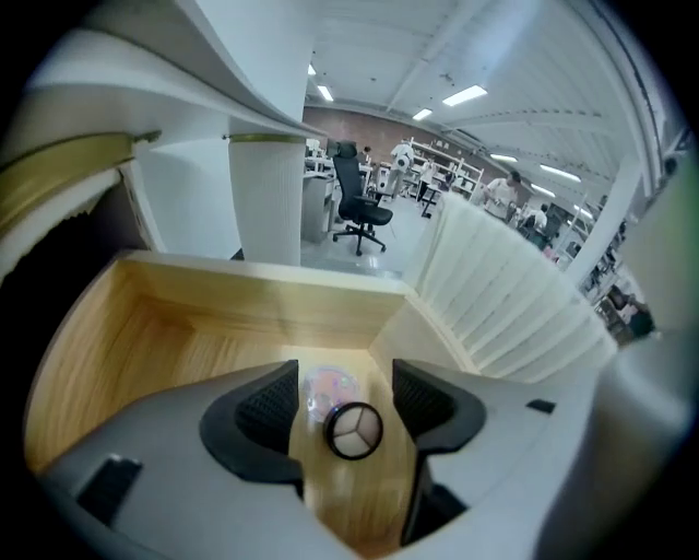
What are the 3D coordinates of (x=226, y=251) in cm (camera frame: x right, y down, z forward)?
(-71.8, -16.8, 84.4)

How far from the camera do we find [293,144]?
0.443 m

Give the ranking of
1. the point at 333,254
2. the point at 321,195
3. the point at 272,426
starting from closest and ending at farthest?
the point at 272,426
the point at 321,195
the point at 333,254

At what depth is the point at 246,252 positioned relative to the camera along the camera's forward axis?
0.681 m

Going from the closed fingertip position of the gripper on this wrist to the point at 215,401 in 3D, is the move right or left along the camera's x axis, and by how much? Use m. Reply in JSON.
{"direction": "left", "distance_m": 0.053}

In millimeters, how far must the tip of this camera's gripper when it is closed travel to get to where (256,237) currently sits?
678

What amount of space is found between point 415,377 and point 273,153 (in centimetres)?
63.7

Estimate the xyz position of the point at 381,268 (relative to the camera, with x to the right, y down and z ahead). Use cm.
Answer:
(37.3, -11.8, 178.0)

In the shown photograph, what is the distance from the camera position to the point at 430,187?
3305 mm

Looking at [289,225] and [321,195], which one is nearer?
[289,225]

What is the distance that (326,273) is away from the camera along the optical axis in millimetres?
123

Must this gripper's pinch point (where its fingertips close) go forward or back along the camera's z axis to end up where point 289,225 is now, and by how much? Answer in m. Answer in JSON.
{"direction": "forward", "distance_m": 0.548}

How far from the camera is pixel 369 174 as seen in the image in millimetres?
3286

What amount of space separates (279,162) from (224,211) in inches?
21.21

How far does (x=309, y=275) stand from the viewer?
118 millimetres

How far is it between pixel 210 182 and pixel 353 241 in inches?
67.57

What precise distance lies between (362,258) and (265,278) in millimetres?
1777

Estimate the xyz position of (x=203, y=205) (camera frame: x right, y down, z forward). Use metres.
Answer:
(-0.669, -0.345, 0.583)

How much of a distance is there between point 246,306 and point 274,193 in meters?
0.546

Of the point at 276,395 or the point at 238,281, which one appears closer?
the point at 276,395

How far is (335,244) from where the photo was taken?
198.9 cm

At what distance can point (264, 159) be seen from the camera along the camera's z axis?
43.0cm

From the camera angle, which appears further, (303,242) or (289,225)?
(303,242)

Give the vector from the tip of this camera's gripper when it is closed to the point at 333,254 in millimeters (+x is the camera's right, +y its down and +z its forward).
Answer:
(-164, -332, 1706)

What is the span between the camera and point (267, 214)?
1.855 ft

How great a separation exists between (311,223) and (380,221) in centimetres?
76.0

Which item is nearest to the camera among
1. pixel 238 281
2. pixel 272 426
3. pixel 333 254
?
pixel 272 426
